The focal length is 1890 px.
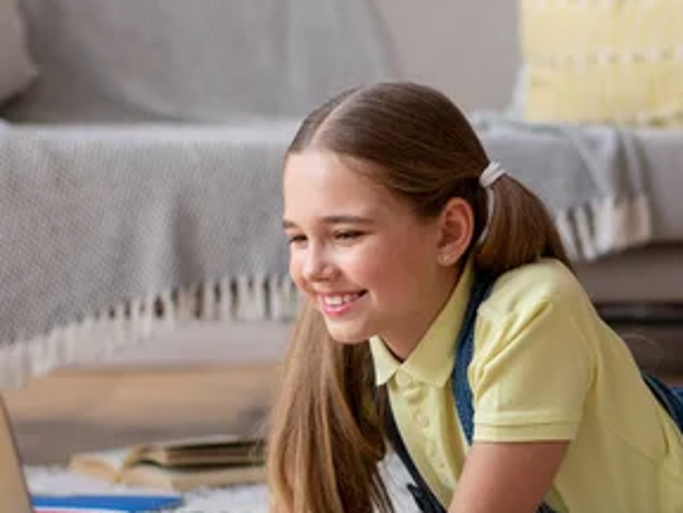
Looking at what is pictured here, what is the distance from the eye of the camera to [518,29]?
3480mm

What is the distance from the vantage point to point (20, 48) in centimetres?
305

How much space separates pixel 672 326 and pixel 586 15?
1170mm

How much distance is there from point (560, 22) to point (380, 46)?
386mm

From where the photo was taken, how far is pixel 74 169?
2.52 metres

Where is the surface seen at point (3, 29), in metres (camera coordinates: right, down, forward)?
(-0.53, -0.35, 2.99)

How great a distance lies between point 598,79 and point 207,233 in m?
0.84

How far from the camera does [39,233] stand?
251 centimetres

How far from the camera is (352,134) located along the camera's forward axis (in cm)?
134

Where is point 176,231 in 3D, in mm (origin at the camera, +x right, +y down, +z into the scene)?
(-217, -33, 2514)

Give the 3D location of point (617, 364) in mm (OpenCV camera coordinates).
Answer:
(208, 81, 1415)

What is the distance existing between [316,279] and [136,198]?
3.93ft

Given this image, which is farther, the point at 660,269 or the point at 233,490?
the point at 660,269

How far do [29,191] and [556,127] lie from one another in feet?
2.51

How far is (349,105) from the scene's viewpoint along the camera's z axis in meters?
1.36

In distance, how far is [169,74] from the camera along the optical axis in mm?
3258

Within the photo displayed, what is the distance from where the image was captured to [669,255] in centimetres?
276

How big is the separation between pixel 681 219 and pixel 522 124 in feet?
0.91

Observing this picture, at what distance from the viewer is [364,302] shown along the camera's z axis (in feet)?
4.44

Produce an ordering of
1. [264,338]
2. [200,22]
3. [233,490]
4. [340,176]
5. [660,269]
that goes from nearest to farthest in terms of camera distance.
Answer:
[340,176]
[233,490]
[660,269]
[200,22]
[264,338]

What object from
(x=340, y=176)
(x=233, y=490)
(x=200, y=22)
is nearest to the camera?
(x=340, y=176)

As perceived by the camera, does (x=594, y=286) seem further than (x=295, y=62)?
No

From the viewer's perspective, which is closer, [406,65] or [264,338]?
[406,65]
